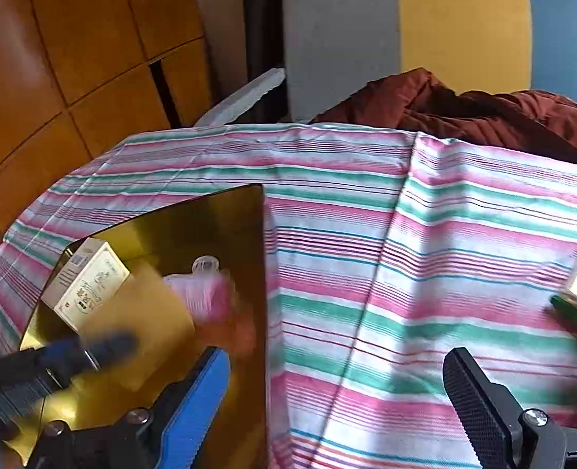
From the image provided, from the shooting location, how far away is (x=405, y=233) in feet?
0.956

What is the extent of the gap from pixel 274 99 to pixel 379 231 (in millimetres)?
897

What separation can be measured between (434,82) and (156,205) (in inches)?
21.18

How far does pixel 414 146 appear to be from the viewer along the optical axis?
0.388 metres

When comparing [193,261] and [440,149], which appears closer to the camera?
[193,261]

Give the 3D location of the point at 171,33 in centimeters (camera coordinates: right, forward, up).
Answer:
(-51.0, 107.9, 82.9)

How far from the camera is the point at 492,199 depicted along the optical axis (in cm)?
29.6

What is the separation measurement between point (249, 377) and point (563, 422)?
22.8cm

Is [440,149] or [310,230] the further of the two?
[440,149]

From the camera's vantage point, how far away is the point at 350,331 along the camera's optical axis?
0.747 ft

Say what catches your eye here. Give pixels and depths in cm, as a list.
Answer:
- gold tray (243,324): 25.3 cm
- sponge (144,324): 19.8 cm
- cream box (86,283): 29.5 cm
- dark red garment (494,110): 44.4 cm
- striped tablecloth (389,221): 30.3 cm

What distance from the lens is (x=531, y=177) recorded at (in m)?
0.312

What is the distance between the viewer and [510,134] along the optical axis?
42.4 cm

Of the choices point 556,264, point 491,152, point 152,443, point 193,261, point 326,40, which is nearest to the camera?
point 152,443

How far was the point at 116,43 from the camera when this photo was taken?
34.22 inches

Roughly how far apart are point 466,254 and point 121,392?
1.083ft

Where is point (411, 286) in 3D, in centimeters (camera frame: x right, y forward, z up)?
(10.3, 25.4, -4.3)

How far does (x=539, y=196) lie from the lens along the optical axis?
286 mm
